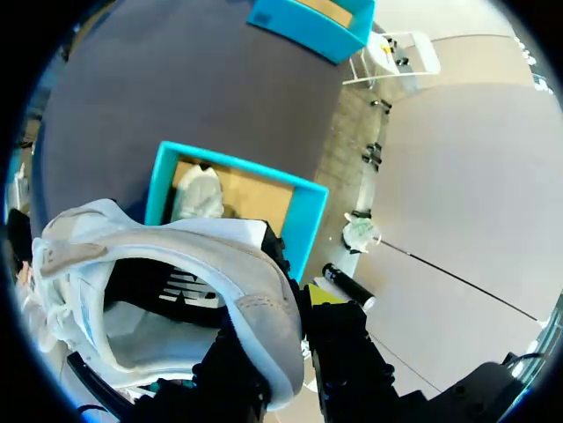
- From this vantage point, how far off is point (412, 146)?
- Close to 47.6 inches.
- What distance is point (287, 158) from the camera at?
- Somewhere near 17.2 inches.
- I wonder if point (435, 152) is further away from the camera than point (299, 139). Answer yes or no.
- Yes.
- How far away does point (380, 163) sit from the point where this was shot?
- Estimated at 60.2 inches.
- What's the camera depth reading for point (152, 161)?
- Somewhere near 12.0 inches.
- Point (152, 161) from point (435, 152), distance?
- My estimate is 61.4 inches.
- What's the camera's distance to point (347, 211)?
- Roughly 62.4 inches from the viewpoint.
- From point (299, 139), how far is point (380, 163)?
- I'd say 54.1 inches.
